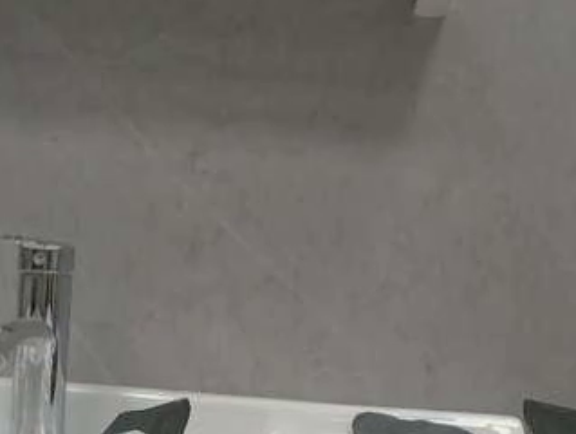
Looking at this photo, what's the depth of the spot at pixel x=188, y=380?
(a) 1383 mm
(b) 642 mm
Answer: (b)
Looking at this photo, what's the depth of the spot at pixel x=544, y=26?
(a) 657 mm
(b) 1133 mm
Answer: (a)
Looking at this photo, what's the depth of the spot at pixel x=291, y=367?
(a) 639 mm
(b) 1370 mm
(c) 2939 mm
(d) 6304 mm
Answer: (a)
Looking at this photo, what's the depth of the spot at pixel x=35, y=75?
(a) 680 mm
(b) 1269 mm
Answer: (a)
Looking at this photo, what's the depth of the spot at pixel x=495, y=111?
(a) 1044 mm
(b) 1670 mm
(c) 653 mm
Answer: (c)
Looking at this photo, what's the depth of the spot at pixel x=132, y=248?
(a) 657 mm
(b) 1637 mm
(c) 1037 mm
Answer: (a)
